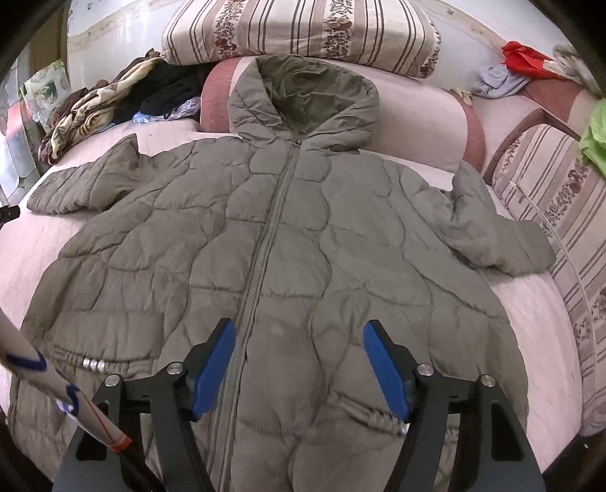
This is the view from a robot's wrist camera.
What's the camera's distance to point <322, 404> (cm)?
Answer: Its depth is about 12.9 cm.
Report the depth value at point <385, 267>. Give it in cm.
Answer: Its depth is about 20.4 cm.
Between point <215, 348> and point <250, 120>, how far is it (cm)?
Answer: Somewhere around 41.2 cm.
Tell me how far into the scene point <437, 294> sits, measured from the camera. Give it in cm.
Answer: Depth: 18.5 cm.
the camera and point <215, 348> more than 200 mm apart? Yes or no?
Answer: No.
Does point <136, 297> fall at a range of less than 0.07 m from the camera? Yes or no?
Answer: No.
